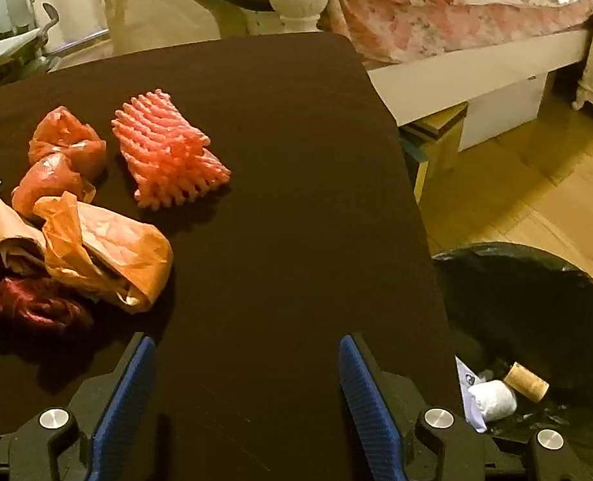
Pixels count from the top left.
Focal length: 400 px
distance to the spot at pixel x=579, y=261 minus distance to the cork near x=528, y=380: 0.57 meters
the spot at pixel x=188, y=441 → the spot at pixel x=370, y=435 length: 0.06 meters
Euclidean distance the spot at pixel x=237, y=422 to the spot at pixel x=64, y=97: 0.35 meters
black-lined bin pixel: x=590, y=291
can see the wooden floor: Yes
